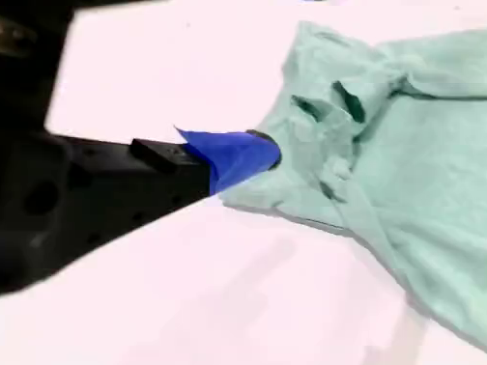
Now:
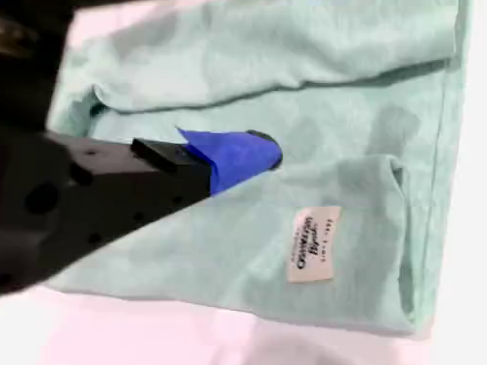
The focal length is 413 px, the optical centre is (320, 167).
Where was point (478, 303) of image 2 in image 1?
out of view
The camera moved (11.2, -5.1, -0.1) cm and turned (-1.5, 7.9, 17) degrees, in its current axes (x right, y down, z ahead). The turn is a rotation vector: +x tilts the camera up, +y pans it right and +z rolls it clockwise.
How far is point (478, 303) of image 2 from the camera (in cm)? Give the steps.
In image 1: out of view, so can't triangulate
Depth by eye ≈ 13.3 cm
